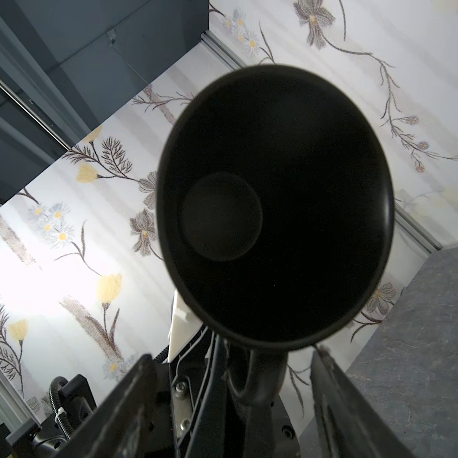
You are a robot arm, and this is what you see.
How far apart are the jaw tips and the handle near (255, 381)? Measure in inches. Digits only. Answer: 0.4
